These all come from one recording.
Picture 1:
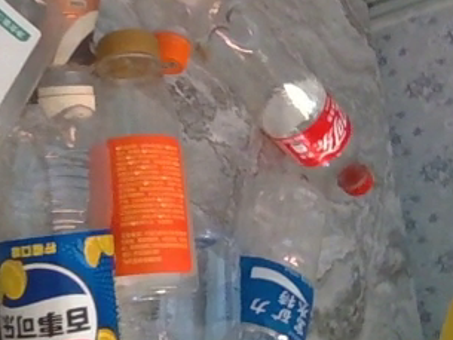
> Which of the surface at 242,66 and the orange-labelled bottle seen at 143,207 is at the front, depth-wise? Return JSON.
{"value": "orange-labelled bottle seen at 143,207"}
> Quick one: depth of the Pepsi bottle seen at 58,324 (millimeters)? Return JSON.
{"value_mm": 255}
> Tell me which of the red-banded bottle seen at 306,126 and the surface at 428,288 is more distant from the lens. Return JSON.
{"value": "surface at 428,288"}
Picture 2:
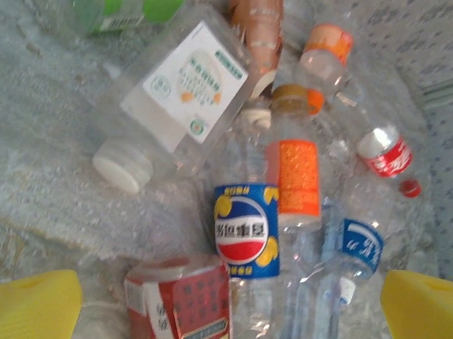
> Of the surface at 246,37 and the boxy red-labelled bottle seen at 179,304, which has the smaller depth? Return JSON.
{"value": "boxy red-labelled bottle seen at 179,304"}
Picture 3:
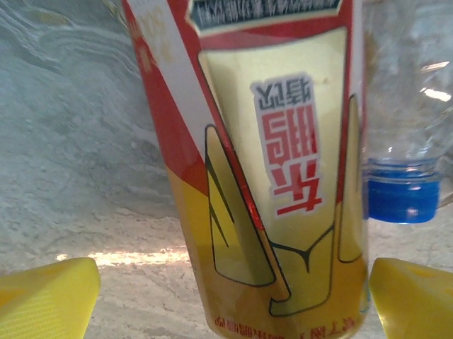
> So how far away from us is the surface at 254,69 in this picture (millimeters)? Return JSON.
{"value_mm": 61}
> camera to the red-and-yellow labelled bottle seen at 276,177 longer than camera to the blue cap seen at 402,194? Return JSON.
{"value": false}
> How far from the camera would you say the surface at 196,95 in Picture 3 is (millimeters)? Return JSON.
{"value_mm": 63}
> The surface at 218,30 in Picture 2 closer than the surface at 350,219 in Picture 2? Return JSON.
{"value": true}
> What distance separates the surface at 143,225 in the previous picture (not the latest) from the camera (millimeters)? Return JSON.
{"value_mm": 251}
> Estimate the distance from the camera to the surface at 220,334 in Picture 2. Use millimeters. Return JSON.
{"value_mm": 204}
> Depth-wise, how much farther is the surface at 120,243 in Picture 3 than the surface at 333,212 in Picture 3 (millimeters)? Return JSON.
{"value_mm": 51}
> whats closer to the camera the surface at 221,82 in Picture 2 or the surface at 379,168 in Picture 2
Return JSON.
{"value": "surface at 221,82 in Picture 2"}
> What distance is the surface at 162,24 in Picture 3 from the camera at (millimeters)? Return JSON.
{"value_mm": 60}
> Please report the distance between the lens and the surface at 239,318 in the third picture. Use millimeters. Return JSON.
{"value_mm": 83}
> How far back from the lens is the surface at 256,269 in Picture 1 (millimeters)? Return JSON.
{"value_mm": 406}
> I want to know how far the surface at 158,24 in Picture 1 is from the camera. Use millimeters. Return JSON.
{"value_mm": 407}
